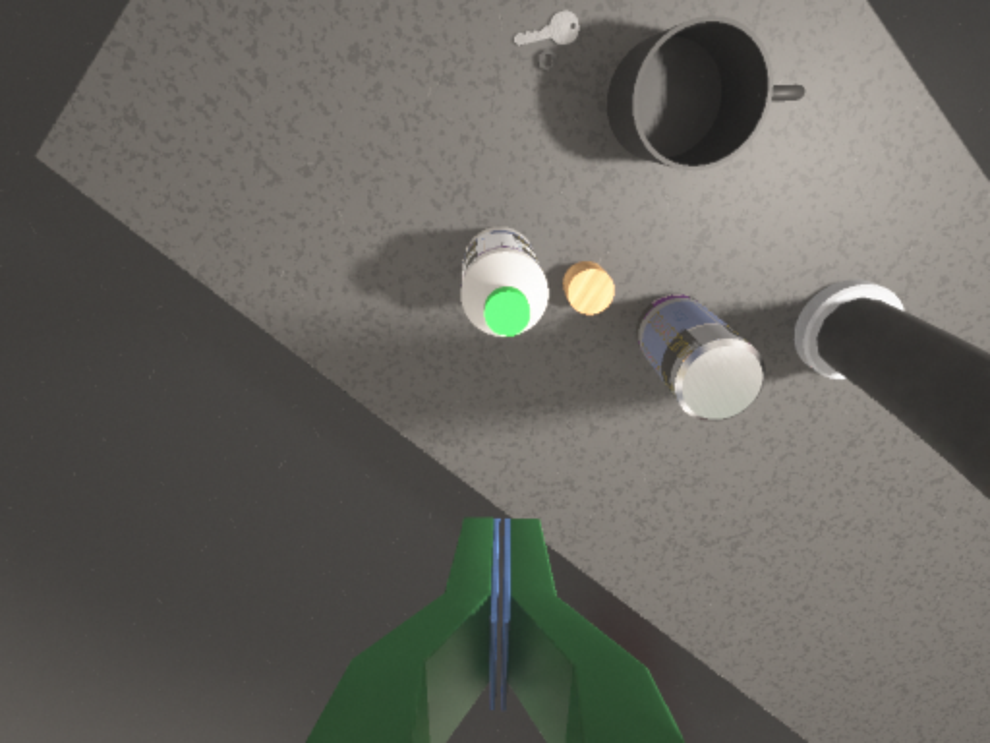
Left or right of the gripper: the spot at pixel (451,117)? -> left
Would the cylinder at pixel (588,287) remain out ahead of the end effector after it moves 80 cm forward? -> no
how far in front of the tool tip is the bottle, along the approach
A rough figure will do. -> approximately 28 cm
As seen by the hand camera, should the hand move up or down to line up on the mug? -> up
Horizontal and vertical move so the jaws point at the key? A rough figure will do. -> 3 cm right, then 13 cm up
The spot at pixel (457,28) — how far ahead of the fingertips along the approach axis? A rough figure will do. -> approximately 41 cm
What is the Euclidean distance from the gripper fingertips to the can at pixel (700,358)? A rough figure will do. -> approximately 33 cm
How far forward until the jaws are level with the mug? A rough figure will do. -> approximately 41 cm
